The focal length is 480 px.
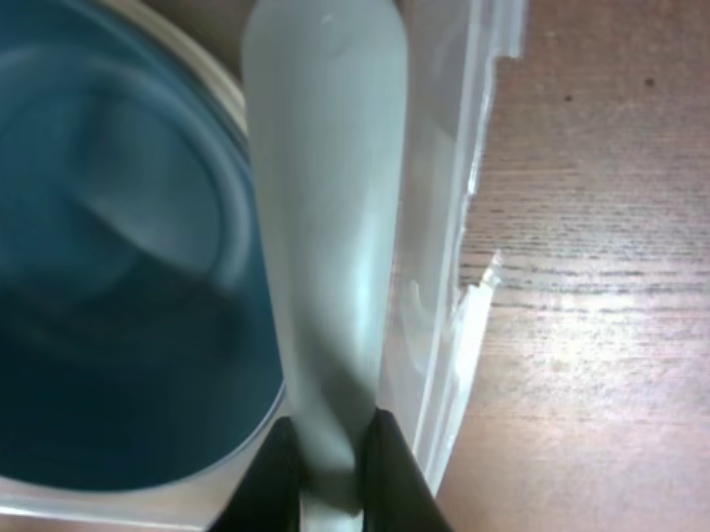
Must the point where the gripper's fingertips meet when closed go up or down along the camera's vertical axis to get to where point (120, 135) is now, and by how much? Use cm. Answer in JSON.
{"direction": "up", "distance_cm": 8.3}

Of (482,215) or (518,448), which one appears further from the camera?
(518,448)

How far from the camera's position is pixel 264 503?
0.207 ft

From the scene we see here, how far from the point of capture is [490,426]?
27.4cm

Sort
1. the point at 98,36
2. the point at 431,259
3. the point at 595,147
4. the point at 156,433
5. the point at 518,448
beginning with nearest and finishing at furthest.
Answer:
the point at 98,36, the point at 156,433, the point at 595,147, the point at 431,259, the point at 518,448

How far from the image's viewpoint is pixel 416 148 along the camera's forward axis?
0.646ft

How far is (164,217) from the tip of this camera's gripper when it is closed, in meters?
0.126

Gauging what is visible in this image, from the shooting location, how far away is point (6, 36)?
5.86 inches

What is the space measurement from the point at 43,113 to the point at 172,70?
53 millimetres

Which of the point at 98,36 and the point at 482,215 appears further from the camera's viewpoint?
the point at 482,215

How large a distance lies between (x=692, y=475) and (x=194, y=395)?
28.4 centimetres

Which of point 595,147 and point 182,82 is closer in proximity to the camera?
point 182,82

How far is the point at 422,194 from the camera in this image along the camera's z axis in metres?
0.207

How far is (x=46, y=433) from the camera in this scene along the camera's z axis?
0.174 m

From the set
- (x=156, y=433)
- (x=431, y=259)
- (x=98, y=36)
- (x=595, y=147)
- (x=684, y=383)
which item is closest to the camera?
(x=98, y=36)

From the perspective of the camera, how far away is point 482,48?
180 millimetres

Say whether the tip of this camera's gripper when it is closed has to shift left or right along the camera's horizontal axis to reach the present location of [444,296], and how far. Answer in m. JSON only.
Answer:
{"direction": "right", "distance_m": 0.050}

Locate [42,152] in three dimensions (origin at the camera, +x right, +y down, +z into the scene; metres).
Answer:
(-0.119, -0.043, 0.172)

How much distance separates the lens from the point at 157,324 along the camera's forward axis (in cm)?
19.8

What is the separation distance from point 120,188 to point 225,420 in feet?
0.320

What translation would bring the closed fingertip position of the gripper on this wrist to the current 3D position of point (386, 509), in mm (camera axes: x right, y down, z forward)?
(12, -3, -32)

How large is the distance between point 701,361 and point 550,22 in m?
0.182

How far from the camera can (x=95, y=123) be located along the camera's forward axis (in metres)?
0.168

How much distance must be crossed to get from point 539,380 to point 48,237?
0.243 m

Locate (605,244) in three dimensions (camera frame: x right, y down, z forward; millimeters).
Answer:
(109, -9, 218)

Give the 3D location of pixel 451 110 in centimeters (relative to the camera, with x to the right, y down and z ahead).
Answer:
(3.7, -6.1, 19.0)

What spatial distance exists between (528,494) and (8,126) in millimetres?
332
